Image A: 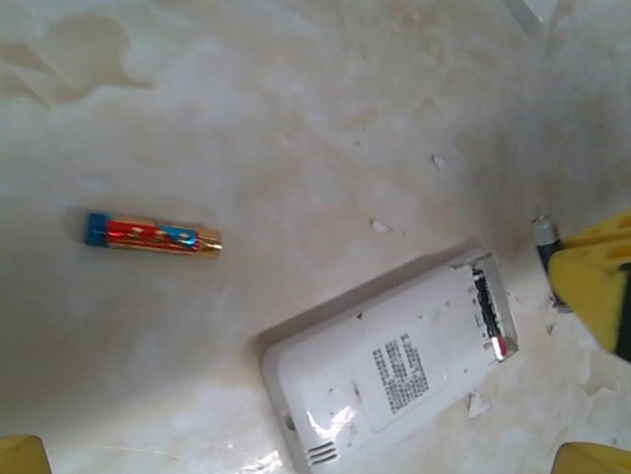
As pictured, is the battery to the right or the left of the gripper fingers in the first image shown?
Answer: Left.
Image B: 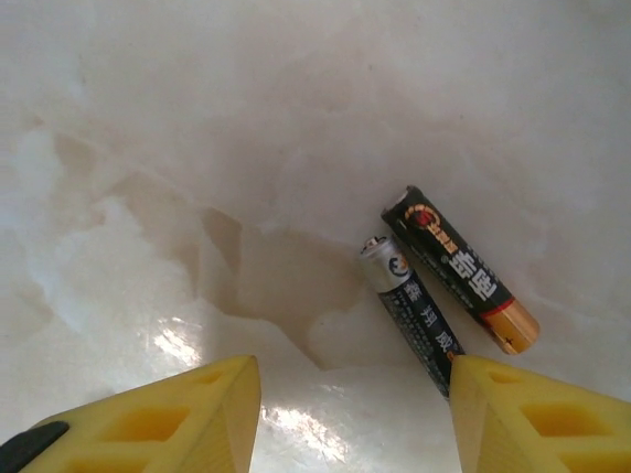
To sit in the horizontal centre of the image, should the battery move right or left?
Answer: Left.
